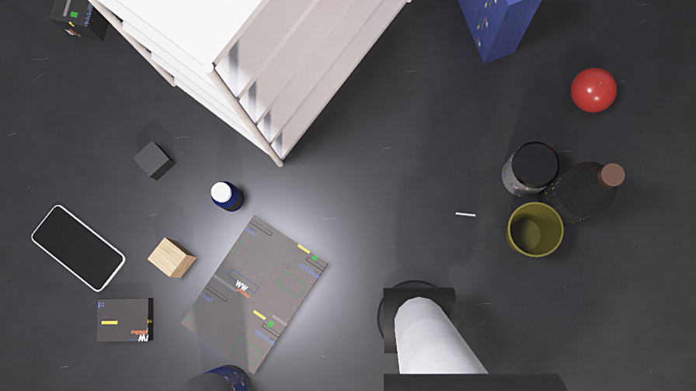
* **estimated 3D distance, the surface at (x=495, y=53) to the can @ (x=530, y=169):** 0.7 feet
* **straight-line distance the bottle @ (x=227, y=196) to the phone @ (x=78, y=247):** 1.0 feet
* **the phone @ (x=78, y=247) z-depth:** 4.4 feet
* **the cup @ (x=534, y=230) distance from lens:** 4.3 feet
